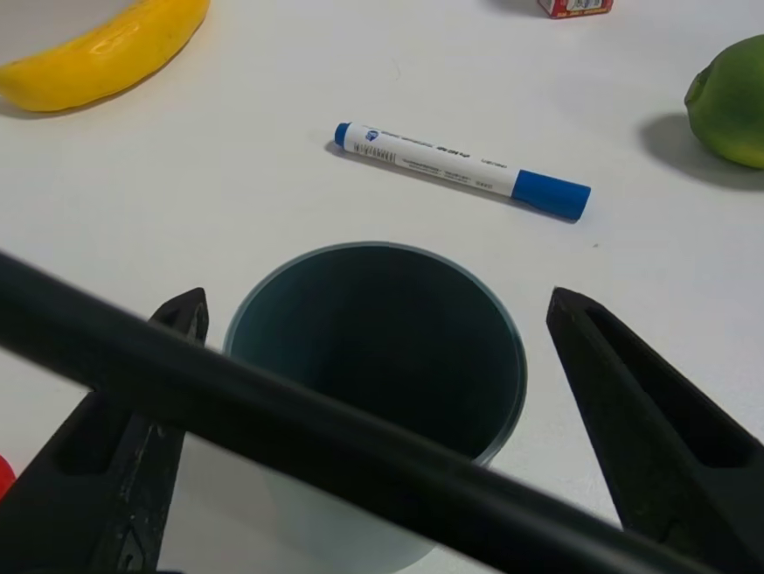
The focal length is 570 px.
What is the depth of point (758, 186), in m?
0.308
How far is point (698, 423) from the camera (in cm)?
8.5
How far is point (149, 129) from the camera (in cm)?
35.2
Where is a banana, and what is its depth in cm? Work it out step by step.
Position in the image: (98, 57)
Edge pixels: (82, 34), (107, 97)
Apparent span = √((107 − 82)² + (97 − 34)²) = 68 px
Actual span ≈ 4.0 cm
Depth = focal length × actual span / apparent span = 570 × 4.0 / 68 = 33.5 cm
